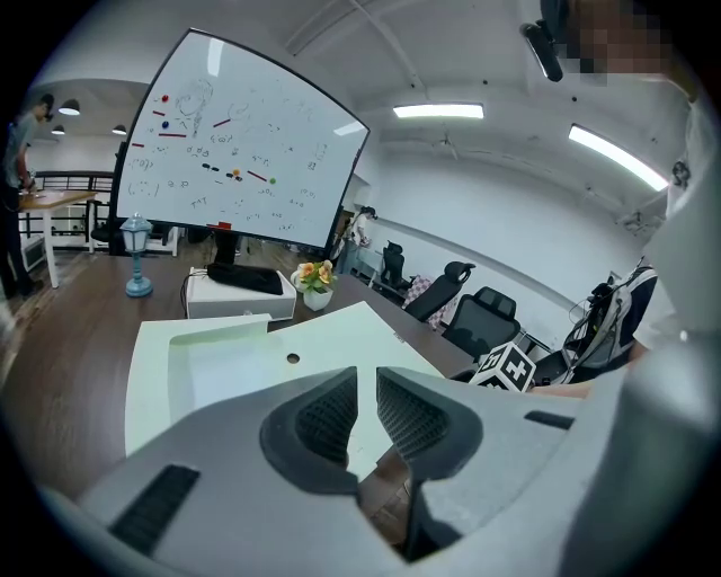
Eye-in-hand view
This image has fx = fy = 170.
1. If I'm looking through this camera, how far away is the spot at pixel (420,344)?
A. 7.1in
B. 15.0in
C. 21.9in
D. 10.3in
C. 21.9in
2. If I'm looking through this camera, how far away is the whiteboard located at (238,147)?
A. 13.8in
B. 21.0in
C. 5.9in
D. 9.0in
B. 21.0in
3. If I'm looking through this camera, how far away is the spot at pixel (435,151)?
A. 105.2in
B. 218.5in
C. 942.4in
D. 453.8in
A. 105.2in
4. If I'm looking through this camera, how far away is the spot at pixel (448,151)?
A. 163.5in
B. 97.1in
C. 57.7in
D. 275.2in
B. 97.1in
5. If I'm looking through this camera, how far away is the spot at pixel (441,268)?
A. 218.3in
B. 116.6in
B. 116.6in
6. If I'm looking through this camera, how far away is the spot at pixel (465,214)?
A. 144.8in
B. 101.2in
B. 101.2in
